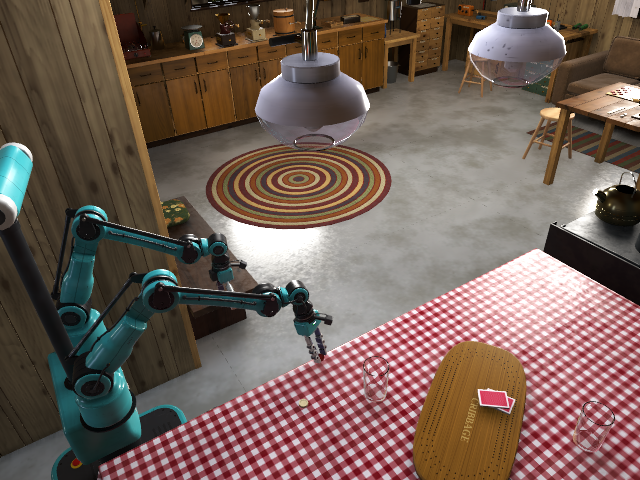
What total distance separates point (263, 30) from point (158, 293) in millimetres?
4617

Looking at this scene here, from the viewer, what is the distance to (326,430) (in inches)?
59.90

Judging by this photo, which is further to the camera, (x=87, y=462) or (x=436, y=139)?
(x=436, y=139)

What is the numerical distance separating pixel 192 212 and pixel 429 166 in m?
2.42

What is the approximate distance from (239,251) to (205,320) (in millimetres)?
864

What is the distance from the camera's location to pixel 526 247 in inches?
140.06

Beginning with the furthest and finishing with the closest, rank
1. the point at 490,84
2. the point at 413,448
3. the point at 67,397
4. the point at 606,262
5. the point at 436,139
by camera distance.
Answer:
the point at 490,84 > the point at 436,139 > the point at 606,262 > the point at 67,397 > the point at 413,448

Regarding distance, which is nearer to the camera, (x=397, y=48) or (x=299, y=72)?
(x=299, y=72)

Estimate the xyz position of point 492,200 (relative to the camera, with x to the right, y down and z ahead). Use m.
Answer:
(1.438, -0.329, 4.124)

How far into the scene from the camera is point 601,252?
2106mm

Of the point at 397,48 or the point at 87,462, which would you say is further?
the point at 397,48

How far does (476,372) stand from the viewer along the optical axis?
1662 millimetres

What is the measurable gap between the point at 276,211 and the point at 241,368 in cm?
166.8

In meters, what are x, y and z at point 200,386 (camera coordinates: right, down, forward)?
(-0.636, 0.780, 2.633)

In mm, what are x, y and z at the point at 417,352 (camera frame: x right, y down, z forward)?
(349, 402, 1769)

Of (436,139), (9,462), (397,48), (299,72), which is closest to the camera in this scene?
(299,72)

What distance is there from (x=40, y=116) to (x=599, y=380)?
2.13m

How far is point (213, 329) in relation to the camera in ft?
9.67

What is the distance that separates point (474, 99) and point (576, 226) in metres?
4.28

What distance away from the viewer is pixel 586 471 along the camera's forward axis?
4.537 feet

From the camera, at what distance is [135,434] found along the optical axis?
170.6 centimetres

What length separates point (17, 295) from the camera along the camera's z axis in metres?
2.02

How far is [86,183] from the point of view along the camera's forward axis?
195.6 cm
